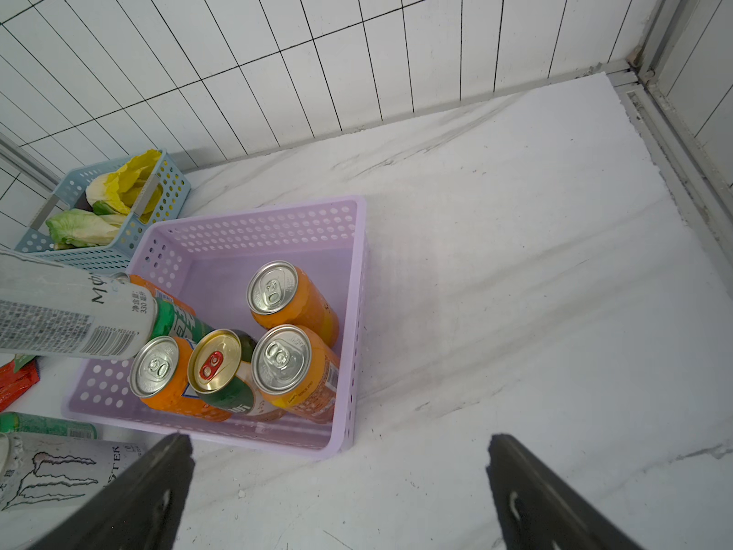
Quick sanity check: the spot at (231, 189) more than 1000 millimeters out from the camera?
No.

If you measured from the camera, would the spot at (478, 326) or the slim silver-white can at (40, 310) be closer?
slim silver-white can at (40, 310)

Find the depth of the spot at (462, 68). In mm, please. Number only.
495

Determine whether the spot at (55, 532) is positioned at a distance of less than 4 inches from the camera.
Yes.

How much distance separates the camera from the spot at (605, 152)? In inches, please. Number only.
16.1

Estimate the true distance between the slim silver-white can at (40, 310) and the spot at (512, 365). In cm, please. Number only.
40.9

